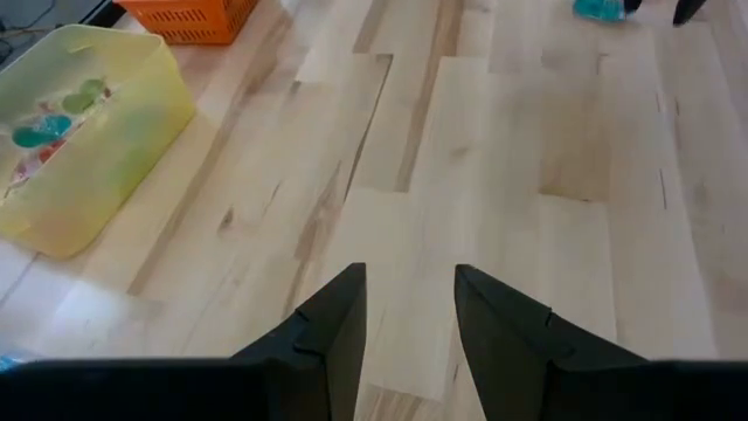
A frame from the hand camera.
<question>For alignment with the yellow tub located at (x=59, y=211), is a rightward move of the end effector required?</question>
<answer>no</answer>
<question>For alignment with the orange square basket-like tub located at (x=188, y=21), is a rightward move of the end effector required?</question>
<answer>no</answer>
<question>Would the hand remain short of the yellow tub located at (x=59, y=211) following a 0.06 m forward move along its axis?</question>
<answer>yes</answer>
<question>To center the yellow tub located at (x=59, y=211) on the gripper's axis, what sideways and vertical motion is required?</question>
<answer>left by 22.7 cm; down by 2.9 cm</answer>
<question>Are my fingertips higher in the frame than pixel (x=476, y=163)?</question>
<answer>no</answer>
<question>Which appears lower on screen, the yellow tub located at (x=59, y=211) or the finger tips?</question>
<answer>the finger tips</answer>
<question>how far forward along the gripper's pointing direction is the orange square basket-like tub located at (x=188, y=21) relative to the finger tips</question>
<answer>32.2 cm</answer>
